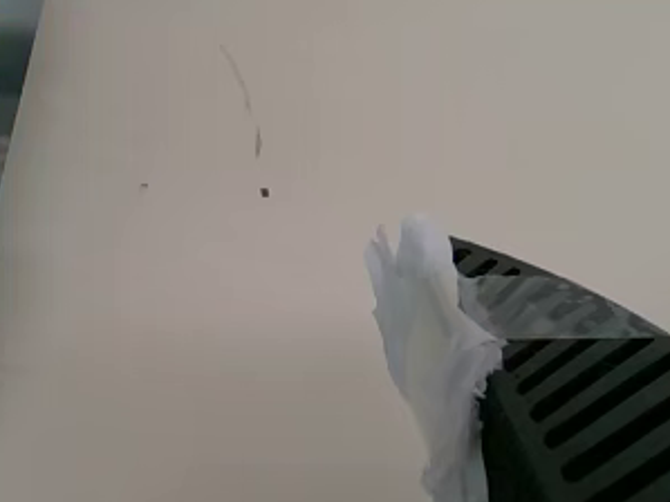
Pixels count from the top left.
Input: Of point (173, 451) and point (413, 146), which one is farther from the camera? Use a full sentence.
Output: As for point (413, 146) and point (173, 451), the farther away is point (413, 146).
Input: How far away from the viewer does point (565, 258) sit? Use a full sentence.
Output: The range from the camera to point (565, 258) is 16.1 inches.
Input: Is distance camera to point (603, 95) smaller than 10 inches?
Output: No
